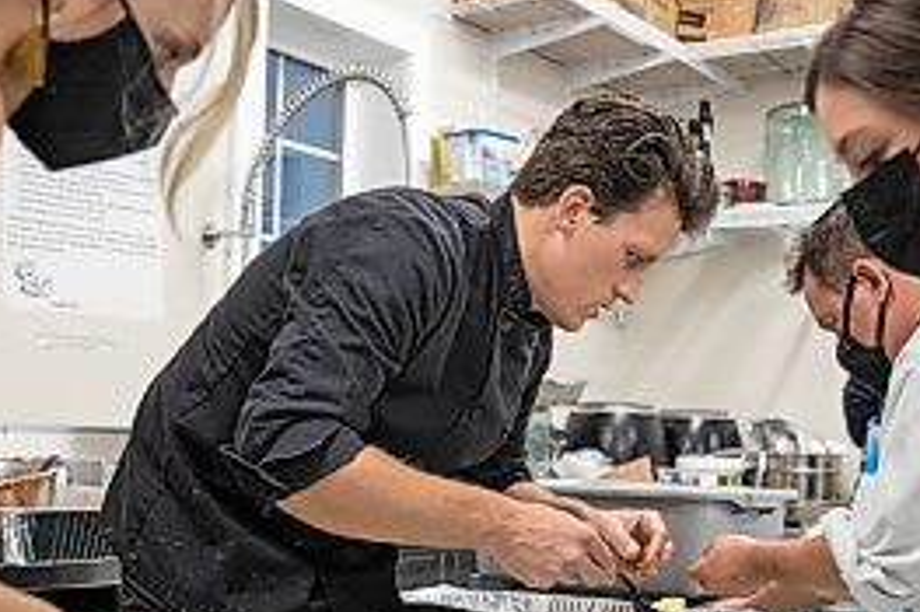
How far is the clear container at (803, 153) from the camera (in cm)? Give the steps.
Opposite edges: (798, 101), (798, 205)
Actual span ≈ 31.3 cm
Span in pixels = 205 - 101 = 104 px
Focal length ≈ 1400 px
Depth = focal length * actual span / span in pixels = 1400 * 31.3 / 104 = 421.3 cm
